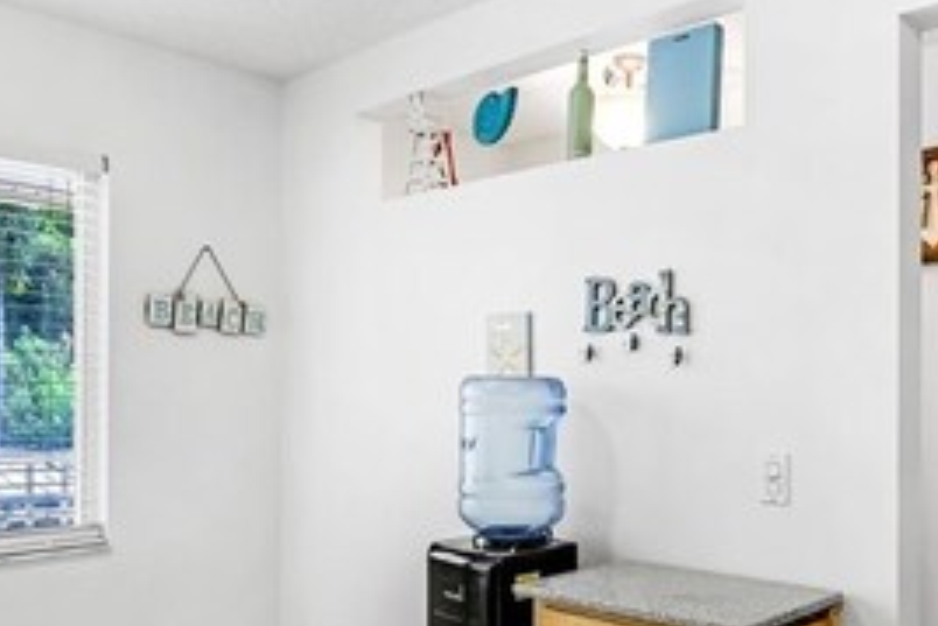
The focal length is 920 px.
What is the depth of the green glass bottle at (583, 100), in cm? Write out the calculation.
Edges: (582, 54), (580, 158)
Actual size ≈ 30.7 cm
Apparent size = √((582 − 580)² + (158 − 54)²) = 104 px
Distance = focal length × actual size ÷ apparent size = 920 × 30.7 ÷ 104 = 271.6 cm
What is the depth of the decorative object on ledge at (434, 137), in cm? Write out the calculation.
Edges: (421, 92), (421, 192)
Actual size ≈ 35.0 cm
Apparent size = 192 − 92 = 100 px
Distance = focal length × actual size ÷ apparent size = 920 × 35.0 ÷ 100 = 322.0 cm
